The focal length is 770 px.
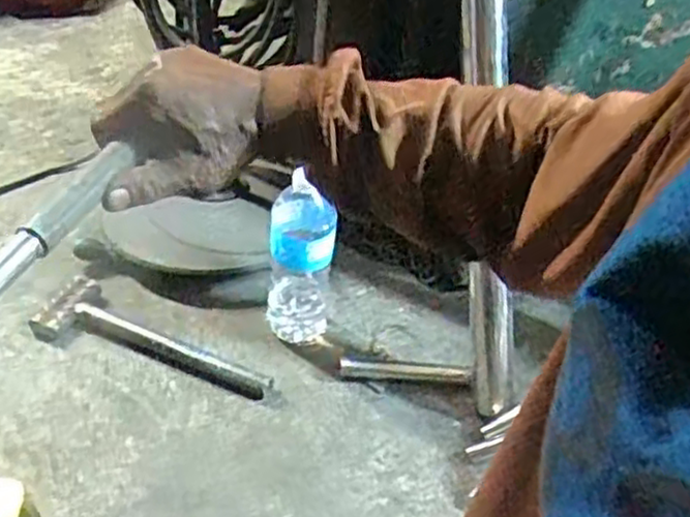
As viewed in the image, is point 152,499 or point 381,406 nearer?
point 152,499

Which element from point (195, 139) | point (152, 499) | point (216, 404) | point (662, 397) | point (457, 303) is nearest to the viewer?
point (662, 397)

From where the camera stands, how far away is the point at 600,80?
40.63 inches

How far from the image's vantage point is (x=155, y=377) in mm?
968

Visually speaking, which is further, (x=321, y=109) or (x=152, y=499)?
(x=152, y=499)

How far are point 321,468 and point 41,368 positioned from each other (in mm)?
375

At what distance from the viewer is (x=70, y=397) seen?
92.9 cm

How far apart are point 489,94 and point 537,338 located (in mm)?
668

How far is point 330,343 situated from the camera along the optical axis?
1.028 meters

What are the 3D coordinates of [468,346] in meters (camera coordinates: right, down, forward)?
(0.164, 0.119, 1.039)

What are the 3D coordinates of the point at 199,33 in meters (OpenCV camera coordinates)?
(-0.228, -0.351, 1.184)

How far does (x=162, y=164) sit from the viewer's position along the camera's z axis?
0.450 meters

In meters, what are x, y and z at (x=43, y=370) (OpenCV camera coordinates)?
(-0.379, 0.142, 0.945)

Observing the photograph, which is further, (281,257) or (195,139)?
(281,257)

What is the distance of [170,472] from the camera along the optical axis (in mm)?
871

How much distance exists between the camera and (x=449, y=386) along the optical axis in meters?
0.988

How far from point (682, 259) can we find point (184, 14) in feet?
3.566

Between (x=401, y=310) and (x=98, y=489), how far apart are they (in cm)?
47.7

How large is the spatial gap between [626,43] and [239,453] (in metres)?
0.716

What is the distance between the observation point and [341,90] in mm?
468

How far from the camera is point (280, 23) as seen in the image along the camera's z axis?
1134 millimetres

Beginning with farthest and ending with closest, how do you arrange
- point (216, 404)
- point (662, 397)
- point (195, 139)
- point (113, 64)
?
point (113, 64) > point (216, 404) > point (195, 139) > point (662, 397)

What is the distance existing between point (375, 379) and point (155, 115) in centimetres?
61.1
